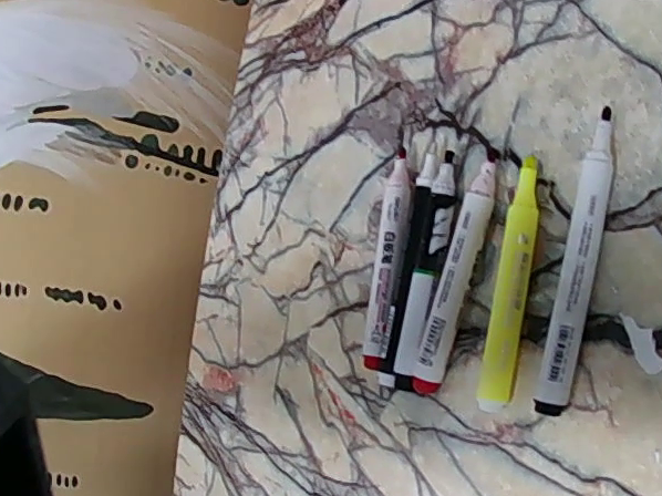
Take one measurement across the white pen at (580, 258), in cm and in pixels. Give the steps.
Real size ≈ 13.7 cm
Opposite edges: (548, 414), (611, 111)
Size in the image = √((611 - 548)² + (414 - 111)²) = 309 px
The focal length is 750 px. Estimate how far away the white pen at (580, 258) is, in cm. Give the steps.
Depth = focal length × real size / size in the image = 750 × 13.7 / 309 = 33.3 cm
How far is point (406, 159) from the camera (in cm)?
45.1
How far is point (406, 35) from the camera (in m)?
0.478
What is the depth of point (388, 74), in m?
0.488
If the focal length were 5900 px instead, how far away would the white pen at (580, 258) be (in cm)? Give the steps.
Depth = focal length × real size / size in the image = 5900 × 13.7 / 309 = 261.6 cm
